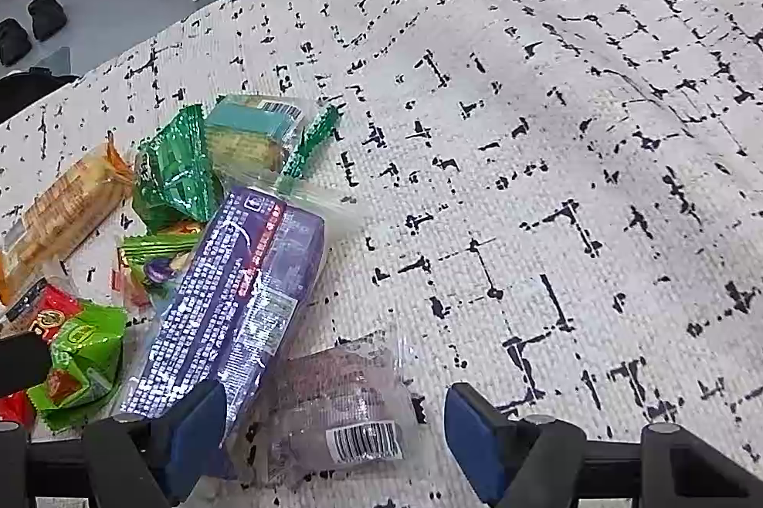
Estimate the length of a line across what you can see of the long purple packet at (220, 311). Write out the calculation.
Real size ~ 4.1 cm
Edge pixels: (177, 289), (281, 343)
Size in the image = sqrt((281 - 177)**2 + (343 - 289)**2) = 117 px
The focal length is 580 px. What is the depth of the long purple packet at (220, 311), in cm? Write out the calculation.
Distance = focal length * real size / size in the image = 580 * 4.1 / 117 = 20.3 cm
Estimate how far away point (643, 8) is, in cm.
24.3
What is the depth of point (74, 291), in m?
0.273
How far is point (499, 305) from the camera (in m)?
0.197
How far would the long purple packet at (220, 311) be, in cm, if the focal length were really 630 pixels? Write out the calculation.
Distance = focal length * real size / size in the image = 630 * 4.1 / 117 = 22.1 cm
